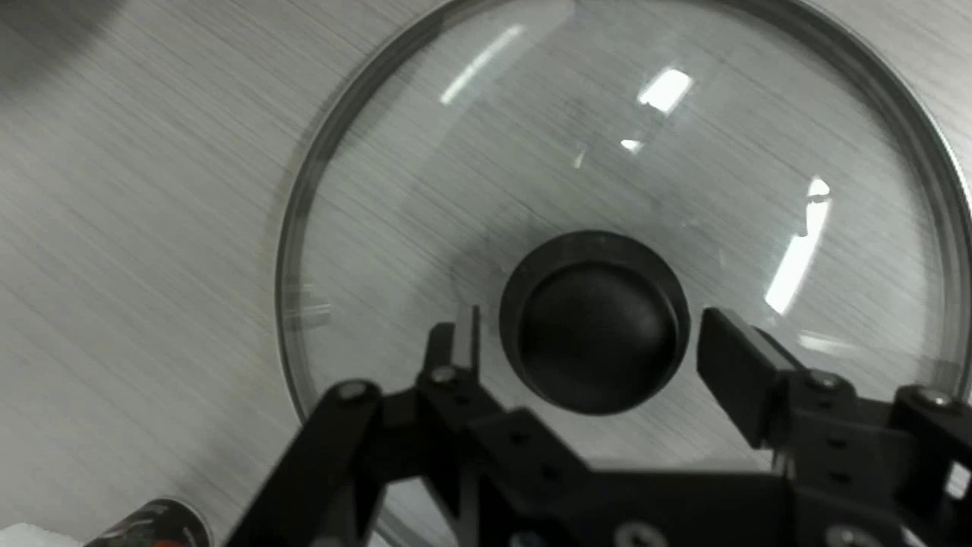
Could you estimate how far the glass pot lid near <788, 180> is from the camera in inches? 7.9 in, roughly.
